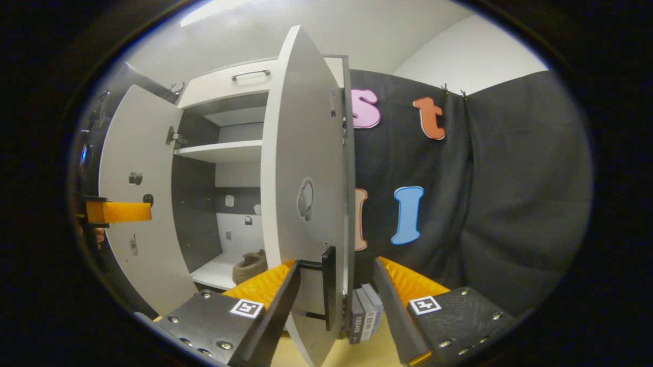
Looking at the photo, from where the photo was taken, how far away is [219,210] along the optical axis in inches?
25.76

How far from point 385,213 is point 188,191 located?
82.5 cm

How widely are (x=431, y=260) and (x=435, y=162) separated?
24.99 inches

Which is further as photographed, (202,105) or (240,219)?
(240,219)

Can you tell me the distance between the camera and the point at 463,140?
2.453ft

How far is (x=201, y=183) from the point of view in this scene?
1.822 ft

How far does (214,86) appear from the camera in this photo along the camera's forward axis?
0.38 meters

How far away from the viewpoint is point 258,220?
663 millimetres

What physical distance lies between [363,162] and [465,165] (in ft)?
1.94

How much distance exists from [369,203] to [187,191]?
737 mm

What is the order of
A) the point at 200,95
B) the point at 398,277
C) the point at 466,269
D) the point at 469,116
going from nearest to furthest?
the point at 398,277, the point at 200,95, the point at 466,269, the point at 469,116

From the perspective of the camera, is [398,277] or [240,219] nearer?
[398,277]

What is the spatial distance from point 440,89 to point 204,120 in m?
1.31

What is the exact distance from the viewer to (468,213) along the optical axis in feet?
2.42

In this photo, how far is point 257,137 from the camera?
0.65m

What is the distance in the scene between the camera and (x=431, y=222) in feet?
2.56

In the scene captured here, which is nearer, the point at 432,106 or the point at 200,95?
the point at 200,95

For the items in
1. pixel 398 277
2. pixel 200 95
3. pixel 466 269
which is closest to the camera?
pixel 398 277

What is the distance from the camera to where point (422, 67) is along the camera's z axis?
4.279 ft

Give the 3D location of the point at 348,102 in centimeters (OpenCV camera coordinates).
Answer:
(5.4, -23.4, 40.1)

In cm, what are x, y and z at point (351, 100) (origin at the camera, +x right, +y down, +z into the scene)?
(6.2, -24.6, 40.5)

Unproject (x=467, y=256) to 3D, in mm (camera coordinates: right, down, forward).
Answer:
(791, 463, 667)

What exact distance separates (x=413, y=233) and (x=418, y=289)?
83.3 centimetres
